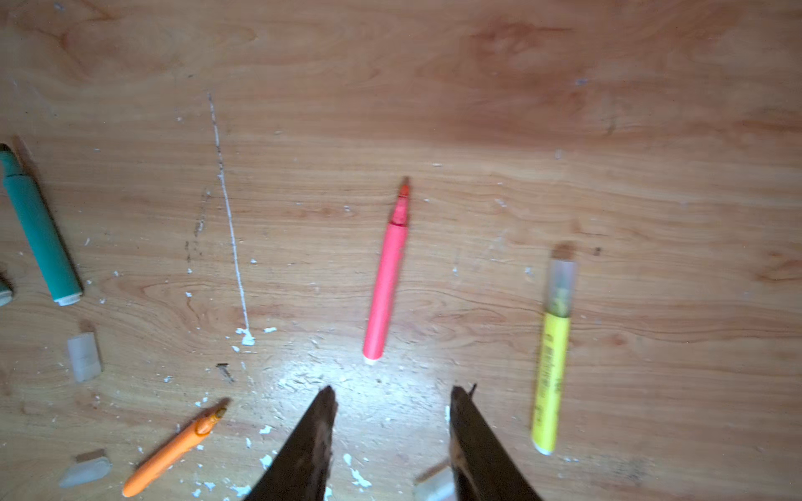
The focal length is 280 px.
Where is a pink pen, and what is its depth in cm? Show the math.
Location: (397, 226)
Opposite edges: (370, 364), (407, 178)
Apparent size = sqrt((407 - 370)^2 + (364 - 178)^2) = 190 px
Actual size: about 12.8 cm
Distance from the camera = focal length * actual size / apparent size = 280 * 12.8 / 190 = 18.9 cm
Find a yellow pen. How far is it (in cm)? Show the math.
Location: (564, 266)
Opposite edges: (542, 453), (563, 259)
Apparent size = sqrt((563 - 542)^2 + (453 - 259)^2) = 195 px
Actual size: about 13.4 cm
Distance from the camera = focal length * actual size / apparent size = 280 * 13.4 / 195 = 19.2 cm
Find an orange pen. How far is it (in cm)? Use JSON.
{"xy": [196, 432], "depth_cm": 22.8}
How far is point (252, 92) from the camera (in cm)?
20.0
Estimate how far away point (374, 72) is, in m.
0.191
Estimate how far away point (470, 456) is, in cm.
7.0
